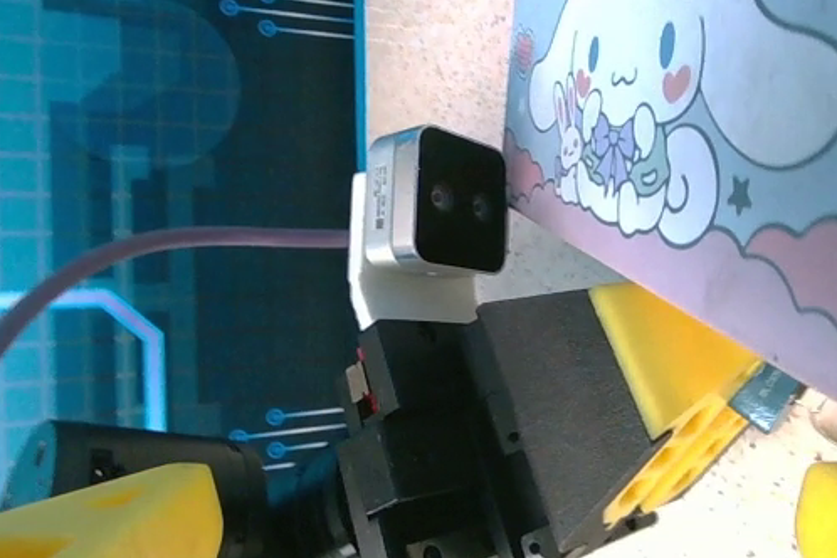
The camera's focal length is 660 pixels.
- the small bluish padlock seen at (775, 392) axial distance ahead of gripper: 4.5 cm
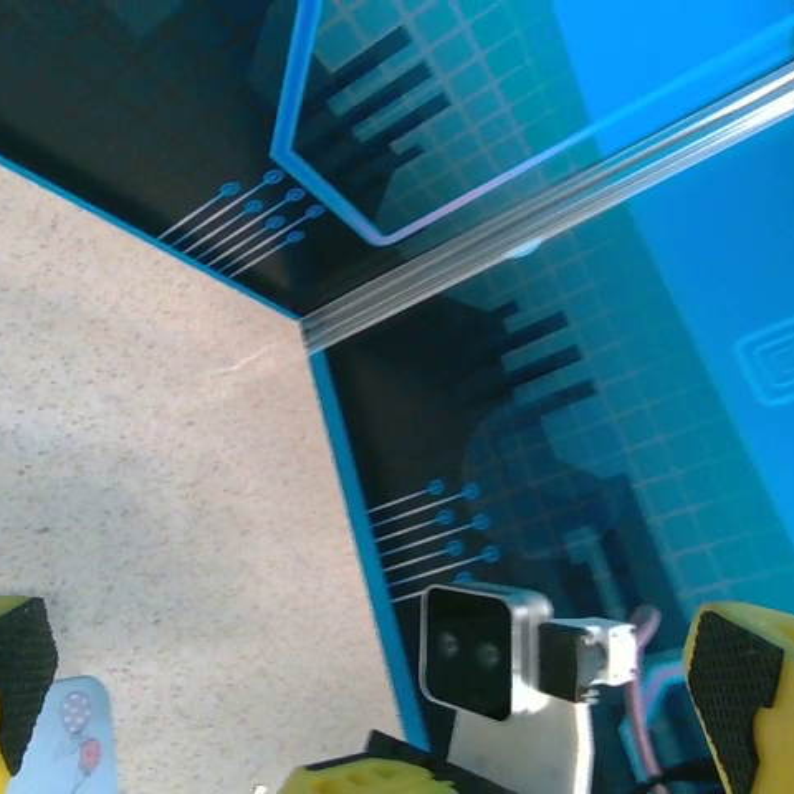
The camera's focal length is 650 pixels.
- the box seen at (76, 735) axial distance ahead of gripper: 11.3 cm
